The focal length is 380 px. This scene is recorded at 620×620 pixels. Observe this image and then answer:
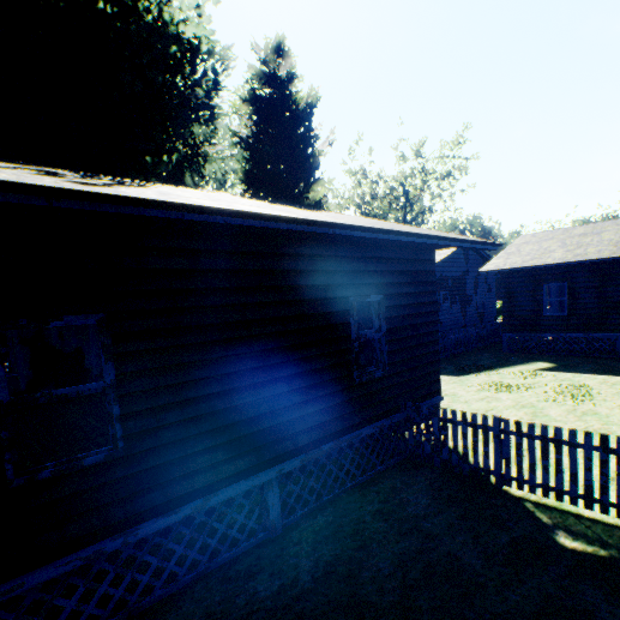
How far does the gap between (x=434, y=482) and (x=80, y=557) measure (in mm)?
5638

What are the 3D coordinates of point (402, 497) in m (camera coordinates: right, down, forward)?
(1.62, 3.28, 6.49)

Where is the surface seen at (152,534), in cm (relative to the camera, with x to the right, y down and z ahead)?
(-192, 274, 455)

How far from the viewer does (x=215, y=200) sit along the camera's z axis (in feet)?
16.9

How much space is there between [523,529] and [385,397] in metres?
3.12

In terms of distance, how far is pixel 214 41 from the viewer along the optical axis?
57.7ft

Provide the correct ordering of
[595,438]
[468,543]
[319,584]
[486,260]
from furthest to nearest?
[486,260] → [595,438] → [468,543] → [319,584]

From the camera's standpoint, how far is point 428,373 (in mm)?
8726

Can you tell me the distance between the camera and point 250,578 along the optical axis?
478 cm

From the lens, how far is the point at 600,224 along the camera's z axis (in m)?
21.0

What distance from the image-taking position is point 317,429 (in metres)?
6.31

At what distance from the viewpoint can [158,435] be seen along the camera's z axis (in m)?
4.57

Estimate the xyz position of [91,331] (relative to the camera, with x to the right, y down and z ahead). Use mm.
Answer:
(-7374, 752, 13090)

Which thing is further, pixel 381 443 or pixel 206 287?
pixel 381 443

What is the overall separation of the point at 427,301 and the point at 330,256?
127 inches

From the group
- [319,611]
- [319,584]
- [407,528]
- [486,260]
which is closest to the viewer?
[319,611]

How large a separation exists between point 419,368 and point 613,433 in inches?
189

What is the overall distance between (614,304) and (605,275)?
136 centimetres

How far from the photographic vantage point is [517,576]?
443 cm

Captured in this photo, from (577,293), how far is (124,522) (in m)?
20.5

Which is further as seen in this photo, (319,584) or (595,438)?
(595,438)

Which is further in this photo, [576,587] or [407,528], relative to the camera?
[407,528]

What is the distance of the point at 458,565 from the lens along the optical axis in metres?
4.69
